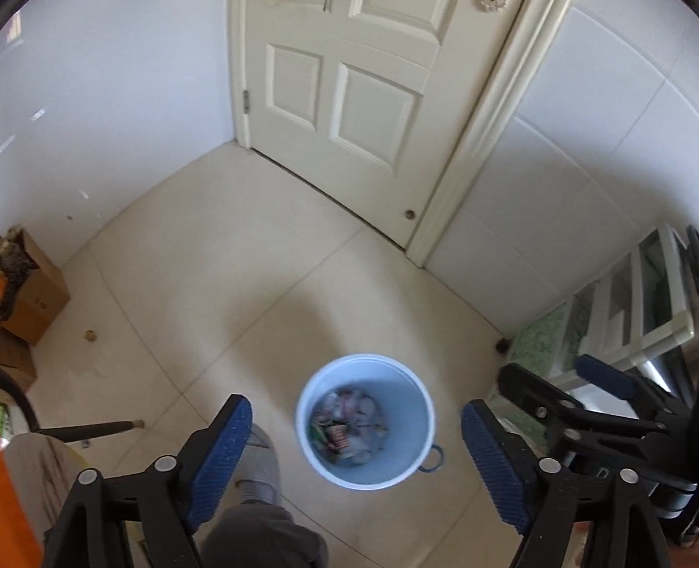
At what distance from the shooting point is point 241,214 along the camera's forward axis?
3.410 feet

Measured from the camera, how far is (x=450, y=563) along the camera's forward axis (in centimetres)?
56.8

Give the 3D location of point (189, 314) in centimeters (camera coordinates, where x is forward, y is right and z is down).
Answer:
(84.4, -48.6, 8.5)

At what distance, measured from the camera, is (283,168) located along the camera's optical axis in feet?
3.848

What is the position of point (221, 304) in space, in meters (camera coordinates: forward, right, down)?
(0.873, -0.385, 0.058)

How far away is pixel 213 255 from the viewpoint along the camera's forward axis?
3.114 ft

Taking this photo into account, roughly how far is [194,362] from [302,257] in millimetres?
470

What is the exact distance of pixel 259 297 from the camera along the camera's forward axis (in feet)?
2.951

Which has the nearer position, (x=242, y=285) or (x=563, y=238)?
(x=563, y=238)

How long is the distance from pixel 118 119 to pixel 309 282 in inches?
32.99

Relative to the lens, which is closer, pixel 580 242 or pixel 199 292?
pixel 580 242

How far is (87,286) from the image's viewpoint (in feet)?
2.709

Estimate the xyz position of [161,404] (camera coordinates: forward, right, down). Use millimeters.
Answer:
(705, -532, 328)

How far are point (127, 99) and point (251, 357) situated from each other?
0.895 metres

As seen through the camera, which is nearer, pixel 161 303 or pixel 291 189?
pixel 161 303

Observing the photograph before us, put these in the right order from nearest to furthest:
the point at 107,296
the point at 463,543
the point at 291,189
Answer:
the point at 463,543 → the point at 107,296 → the point at 291,189

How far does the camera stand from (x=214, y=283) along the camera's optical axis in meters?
0.902

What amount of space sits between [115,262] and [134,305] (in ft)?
0.724

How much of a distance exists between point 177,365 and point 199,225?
49.9 cm

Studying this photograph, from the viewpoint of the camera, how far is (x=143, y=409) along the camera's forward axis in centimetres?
68.7

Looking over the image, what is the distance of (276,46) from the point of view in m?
0.785

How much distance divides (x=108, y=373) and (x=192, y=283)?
41.0 cm

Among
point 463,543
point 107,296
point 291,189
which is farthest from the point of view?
point 291,189
